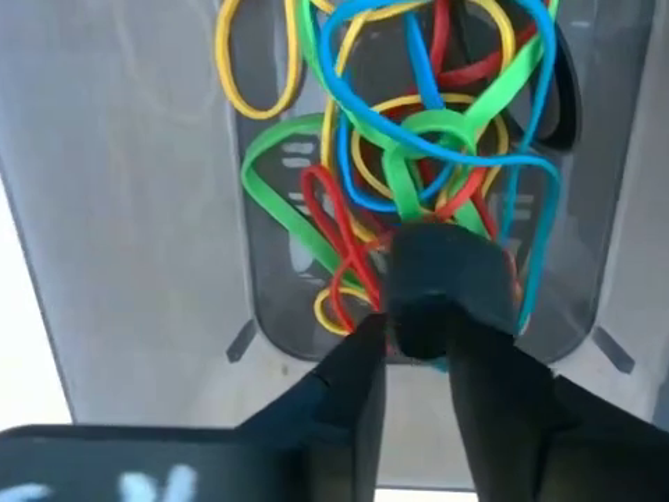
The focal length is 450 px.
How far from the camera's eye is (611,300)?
14.6cm

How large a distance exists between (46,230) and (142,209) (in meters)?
0.04

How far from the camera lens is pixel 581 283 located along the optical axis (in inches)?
5.67

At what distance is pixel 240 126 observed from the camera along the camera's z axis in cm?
14.3

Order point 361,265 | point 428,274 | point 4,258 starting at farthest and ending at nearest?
point 4,258, point 361,265, point 428,274

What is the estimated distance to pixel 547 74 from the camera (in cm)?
10.2

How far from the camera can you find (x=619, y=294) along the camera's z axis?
14.6cm

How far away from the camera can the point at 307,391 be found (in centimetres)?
6.7

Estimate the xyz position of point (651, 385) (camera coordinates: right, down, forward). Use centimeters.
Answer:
(11.6, 4.9, 15.6)

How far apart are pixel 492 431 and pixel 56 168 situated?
156mm

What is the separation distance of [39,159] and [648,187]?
0.647ft

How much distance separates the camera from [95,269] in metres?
0.17

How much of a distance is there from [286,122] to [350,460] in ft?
0.35

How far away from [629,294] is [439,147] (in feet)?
0.30

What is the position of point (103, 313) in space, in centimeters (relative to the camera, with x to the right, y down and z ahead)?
(-8.6, 2.3, 17.3)

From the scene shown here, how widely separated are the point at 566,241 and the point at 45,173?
0.571 ft

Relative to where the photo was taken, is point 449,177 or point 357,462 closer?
point 357,462

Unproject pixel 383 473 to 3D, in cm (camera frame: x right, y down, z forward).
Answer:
(2.1, 9.2, 18.4)

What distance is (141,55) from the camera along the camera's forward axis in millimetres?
140

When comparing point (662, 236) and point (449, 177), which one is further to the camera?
point (662, 236)

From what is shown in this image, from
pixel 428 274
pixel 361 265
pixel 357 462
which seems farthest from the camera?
pixel 361 265

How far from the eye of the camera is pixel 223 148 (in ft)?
0.48

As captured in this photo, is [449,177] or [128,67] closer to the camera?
[449,177]
